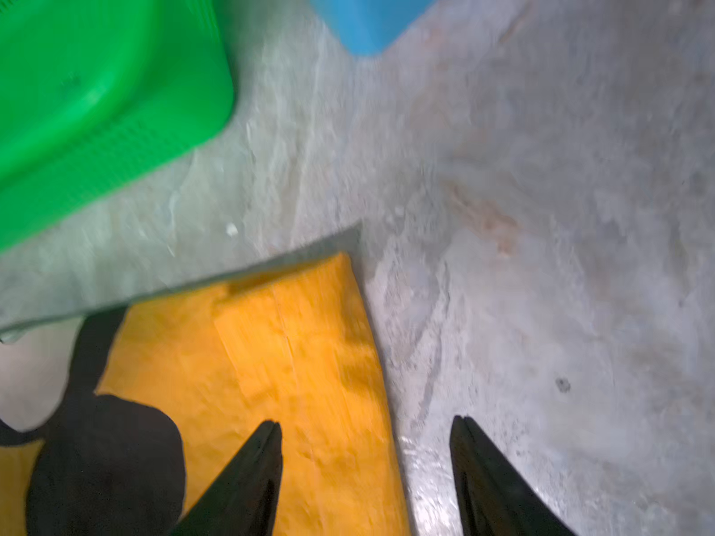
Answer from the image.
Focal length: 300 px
Question: Swiping the large black round ear near (107,484) toward the gripper: right or left, from the camera's view?
Options: right | left
Answer: right

Question: If the gripper pulled the large black round ear near (107,484) sideways toward itself, which way would the large black round ear near (107,484) slide, left or right, from the camera's view?
Options: right | left
Answer: right

